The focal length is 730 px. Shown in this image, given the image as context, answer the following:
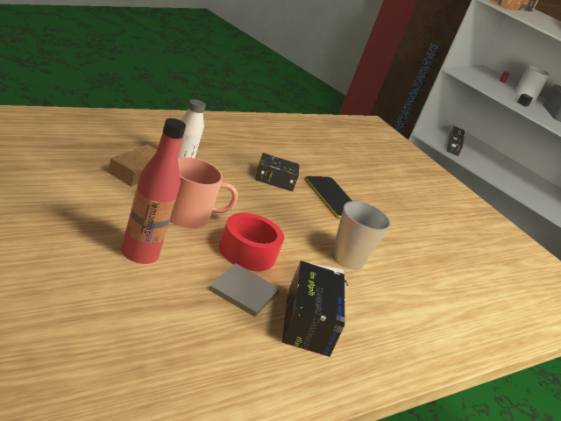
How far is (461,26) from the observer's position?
2.293 meters

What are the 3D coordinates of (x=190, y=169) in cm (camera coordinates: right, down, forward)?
(-15.9, -7.2, 128.8)

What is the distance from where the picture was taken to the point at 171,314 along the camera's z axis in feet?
3.441

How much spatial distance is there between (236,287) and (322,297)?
141 mm

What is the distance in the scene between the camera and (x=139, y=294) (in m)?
1.065

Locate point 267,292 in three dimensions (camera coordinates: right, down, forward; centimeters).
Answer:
(-2.0, 13.0, 115.1)

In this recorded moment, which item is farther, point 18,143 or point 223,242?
point 18,143

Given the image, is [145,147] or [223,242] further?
[145,147]

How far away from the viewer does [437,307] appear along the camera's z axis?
4.234 feet

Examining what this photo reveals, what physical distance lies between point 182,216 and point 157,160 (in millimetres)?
201

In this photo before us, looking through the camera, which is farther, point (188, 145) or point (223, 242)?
point (188, 145)

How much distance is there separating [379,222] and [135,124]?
0.560m

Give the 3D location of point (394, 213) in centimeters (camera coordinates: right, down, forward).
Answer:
(24.5, 0.7, 155.2)

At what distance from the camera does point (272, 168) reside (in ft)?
4.796

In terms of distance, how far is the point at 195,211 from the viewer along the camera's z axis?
123.6cm

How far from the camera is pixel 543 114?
7.496 ft

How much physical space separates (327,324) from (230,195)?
16.81 inches

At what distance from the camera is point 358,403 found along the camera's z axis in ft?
3.331

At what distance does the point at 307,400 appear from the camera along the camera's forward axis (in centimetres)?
98.7

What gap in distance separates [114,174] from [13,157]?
0.561ft

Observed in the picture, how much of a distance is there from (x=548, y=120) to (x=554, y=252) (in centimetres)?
54.6
